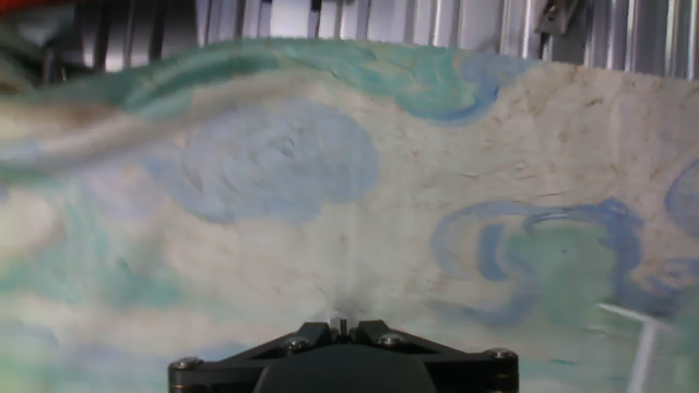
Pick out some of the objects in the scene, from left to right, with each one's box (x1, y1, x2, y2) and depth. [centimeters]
painted fabric sheet: [0, 40, 699, 393]; 37.4 cm
corrugated metal panel: [79, 0, 699, 79]; 43.8 cm

